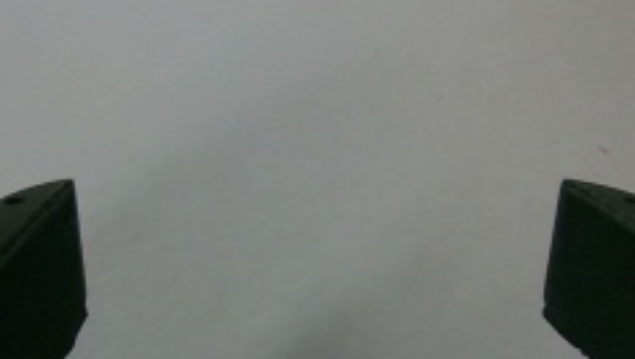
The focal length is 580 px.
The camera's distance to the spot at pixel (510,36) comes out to 20 cm.
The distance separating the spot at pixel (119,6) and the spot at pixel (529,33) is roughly 15 cm.
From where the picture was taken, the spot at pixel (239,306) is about 16 cm away.
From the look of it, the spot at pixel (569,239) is 9 cm from the camera.
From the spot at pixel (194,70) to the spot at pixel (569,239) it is 14 cm.
